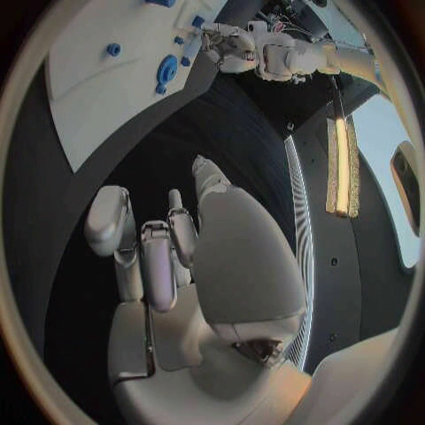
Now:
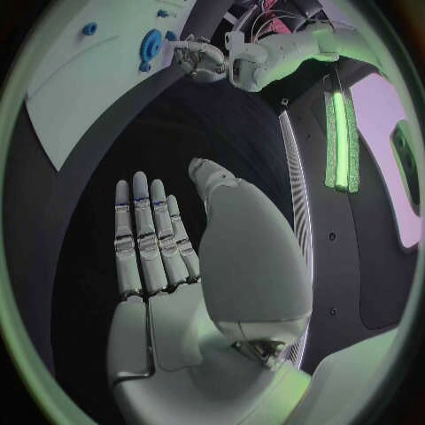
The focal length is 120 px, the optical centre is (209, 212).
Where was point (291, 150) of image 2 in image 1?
[295, 174]
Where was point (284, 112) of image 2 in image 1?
[290, 136]
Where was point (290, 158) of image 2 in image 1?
[294, 183]
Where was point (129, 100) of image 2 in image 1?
[145, 117]
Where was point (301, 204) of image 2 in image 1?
[304, 228]
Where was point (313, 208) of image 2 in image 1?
[316, 233]
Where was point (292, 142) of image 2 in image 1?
[297, 166]
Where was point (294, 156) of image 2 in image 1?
[298, 181]
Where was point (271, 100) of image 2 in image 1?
[278, 125]
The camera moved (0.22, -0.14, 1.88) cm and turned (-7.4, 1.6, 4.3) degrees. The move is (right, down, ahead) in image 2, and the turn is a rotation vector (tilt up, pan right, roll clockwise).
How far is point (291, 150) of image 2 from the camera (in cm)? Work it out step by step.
In image 1: (295, 174)
Lens distortion: too large to triangulate
Estimated depth ≈ 175.6 cm
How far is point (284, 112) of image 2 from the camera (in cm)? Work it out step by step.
In image 1: (290, 136)
Lens distortion: too large to triangulate
Estimated depth ≈ 220.9 cm
